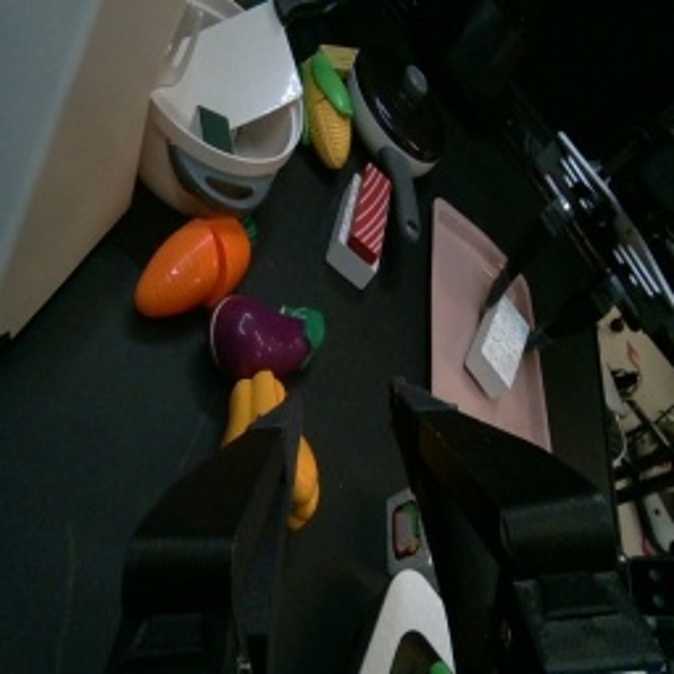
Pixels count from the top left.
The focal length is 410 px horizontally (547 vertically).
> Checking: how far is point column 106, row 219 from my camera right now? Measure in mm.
Around 227 millimetres.
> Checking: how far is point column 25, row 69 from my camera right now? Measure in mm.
Around 143 millimetres.
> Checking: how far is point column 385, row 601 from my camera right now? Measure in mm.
Around 219 millimetres.
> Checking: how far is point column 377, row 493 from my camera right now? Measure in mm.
Around 275 millimetres.
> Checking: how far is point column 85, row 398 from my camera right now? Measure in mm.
Around 202 millimetres.
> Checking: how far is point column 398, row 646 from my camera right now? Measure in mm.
Around 214 millimetres.
